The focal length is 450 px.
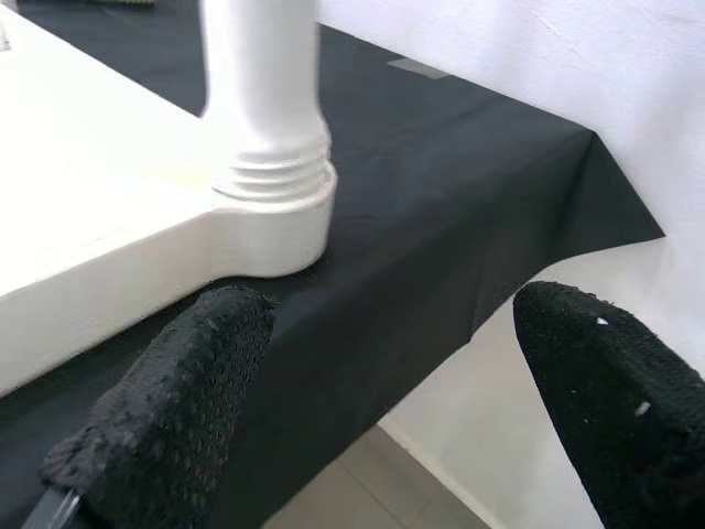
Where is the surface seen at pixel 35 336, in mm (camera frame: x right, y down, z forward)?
(-105, 24, 149)

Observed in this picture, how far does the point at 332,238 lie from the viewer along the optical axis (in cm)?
22.2

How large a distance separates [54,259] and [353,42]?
0.445 m

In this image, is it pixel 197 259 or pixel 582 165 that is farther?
pixel 582 165

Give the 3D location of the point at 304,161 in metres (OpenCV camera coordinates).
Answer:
(-0.019, -0.041, 0.177)

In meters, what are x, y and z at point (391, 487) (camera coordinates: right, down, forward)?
(0.072, 0.410, 0.815)

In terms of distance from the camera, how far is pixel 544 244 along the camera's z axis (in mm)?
378

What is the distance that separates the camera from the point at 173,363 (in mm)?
65

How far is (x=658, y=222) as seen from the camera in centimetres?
37.9

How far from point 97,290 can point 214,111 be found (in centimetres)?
8.0

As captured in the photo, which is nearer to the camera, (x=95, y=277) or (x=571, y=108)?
(x=95, y=277)

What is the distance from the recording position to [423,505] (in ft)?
2.627

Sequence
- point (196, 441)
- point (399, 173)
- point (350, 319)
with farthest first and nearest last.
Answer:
point (399, 173) > point (350, 319) > point (196, 441)

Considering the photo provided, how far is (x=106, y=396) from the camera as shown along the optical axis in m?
0.063

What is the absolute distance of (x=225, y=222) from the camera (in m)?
0.178

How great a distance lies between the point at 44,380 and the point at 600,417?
16.9 centimetres

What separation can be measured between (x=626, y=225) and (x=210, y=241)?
356mm

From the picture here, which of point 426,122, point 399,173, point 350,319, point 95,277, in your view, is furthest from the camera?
point 426,122

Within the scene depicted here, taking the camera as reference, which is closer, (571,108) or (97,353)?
(97,353)

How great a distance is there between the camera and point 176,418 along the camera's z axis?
2.37 inches

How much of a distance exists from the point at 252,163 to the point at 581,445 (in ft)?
0.457

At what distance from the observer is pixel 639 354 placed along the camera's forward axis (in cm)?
6.7
